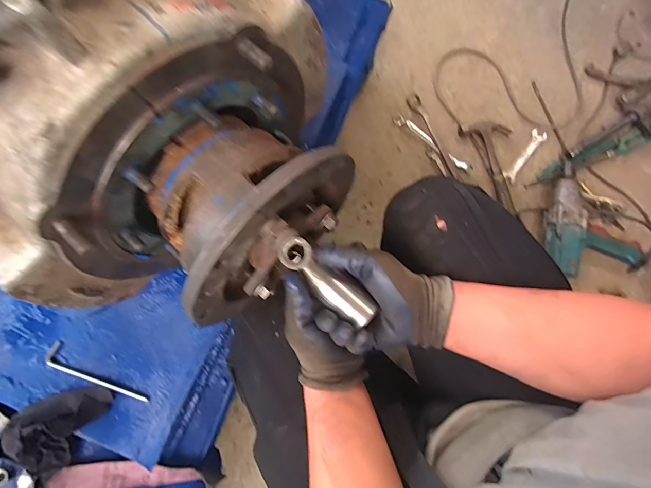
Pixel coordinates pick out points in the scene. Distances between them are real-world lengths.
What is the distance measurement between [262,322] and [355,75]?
1.737 ft

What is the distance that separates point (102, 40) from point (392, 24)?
91.7 cm

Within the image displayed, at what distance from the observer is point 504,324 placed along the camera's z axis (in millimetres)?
353

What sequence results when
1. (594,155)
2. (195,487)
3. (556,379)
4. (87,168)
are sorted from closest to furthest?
1. (87,168)
2. (556,379)
3. (195,487)
4. (594,155)

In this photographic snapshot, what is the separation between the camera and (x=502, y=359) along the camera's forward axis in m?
0.365

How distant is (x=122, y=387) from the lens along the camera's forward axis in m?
0.616

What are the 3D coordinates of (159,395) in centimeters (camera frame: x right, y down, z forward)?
(-27.4, 25.1, 60.9)

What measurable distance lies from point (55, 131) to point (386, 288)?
308 millimetres

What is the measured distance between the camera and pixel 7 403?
59.5cm

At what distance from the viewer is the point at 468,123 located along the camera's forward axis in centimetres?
94.0

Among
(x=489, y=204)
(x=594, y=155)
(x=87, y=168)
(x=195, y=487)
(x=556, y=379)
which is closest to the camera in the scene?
(x=87, y=168)

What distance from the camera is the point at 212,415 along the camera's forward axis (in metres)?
0.629

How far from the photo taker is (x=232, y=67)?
0.344m

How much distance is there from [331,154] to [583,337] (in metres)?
0.298

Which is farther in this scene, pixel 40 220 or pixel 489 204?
pixel 489 204

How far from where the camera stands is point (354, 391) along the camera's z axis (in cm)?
40.8

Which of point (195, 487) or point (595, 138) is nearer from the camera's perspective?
point (195, 487)

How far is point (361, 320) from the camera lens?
1.256 ft

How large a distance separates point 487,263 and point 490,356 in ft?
0.337

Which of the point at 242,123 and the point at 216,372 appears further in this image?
the point at 216,372

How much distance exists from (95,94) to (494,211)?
41.3 cm

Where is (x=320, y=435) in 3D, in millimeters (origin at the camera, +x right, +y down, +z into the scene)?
(-5, 205, 388)

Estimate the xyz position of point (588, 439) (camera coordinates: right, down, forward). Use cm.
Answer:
(20.5, 15.2, 27.4)
